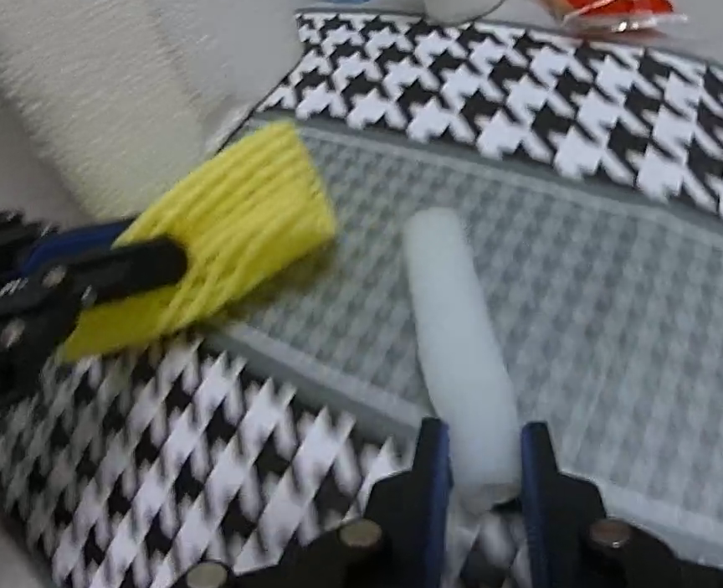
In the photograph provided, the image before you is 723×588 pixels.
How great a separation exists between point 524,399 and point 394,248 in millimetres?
77

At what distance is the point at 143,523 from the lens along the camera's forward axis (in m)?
0.158

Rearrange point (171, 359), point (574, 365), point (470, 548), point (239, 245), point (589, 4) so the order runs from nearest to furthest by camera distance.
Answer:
point (470, 548) < point (574, 365) < point (239, 245) < point (171, 359) < point (589, 4)

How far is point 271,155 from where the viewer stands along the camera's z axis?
17.3 centimetres

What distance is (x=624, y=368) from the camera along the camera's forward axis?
0.464ft

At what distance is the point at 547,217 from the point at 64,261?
0.171 metres

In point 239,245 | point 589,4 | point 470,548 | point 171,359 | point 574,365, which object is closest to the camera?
point 470,548

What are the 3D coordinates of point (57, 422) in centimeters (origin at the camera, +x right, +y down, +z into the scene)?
(-14.0, 5.4, 19.5)

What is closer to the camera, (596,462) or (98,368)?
(596,462)

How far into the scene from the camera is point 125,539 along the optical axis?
0.157 metres

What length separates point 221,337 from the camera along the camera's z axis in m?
0.193

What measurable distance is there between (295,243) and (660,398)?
5.03 inches

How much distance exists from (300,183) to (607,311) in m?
0.111

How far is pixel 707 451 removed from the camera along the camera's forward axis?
119 mm

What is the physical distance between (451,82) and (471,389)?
0.178 metres

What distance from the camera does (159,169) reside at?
0.236m

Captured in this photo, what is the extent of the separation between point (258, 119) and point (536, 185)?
0.534 feet

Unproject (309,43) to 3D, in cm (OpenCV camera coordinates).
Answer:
(-4.3, -16.9, 32.1)

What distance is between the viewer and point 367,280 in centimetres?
18.8

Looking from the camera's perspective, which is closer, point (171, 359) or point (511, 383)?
point (511, 383)

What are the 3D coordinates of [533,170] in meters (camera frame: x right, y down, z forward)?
(0.069, -0.052, 0.199)

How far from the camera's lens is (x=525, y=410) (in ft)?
0.474

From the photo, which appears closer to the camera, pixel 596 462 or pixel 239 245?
pixel 596 462
